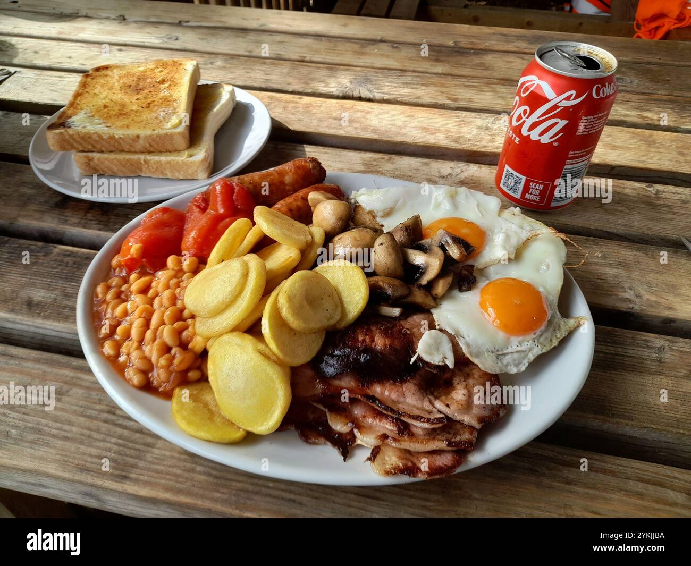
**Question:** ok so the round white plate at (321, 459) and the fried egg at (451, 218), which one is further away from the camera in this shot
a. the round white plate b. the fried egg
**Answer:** b

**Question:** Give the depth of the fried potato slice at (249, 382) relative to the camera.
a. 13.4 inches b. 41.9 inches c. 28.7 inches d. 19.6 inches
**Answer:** a

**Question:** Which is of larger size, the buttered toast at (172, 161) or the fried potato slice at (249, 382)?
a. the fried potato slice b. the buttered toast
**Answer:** b

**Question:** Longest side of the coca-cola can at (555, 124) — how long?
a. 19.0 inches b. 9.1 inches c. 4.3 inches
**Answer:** c

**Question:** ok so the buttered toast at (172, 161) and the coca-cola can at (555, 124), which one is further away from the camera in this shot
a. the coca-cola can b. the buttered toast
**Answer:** b

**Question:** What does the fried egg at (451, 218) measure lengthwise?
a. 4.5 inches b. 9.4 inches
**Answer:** a

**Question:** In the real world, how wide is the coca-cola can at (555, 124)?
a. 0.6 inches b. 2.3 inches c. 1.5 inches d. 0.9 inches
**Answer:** b

